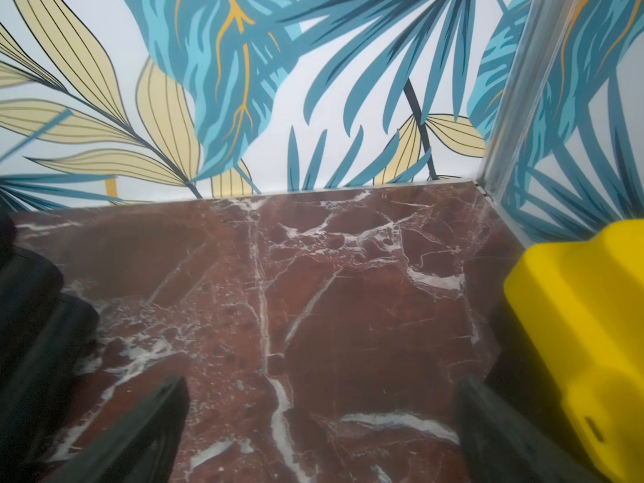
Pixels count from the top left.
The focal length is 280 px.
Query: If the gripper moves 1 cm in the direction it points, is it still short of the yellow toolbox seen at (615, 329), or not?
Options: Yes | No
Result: Yes
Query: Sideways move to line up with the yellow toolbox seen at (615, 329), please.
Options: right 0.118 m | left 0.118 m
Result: right 0.118 m
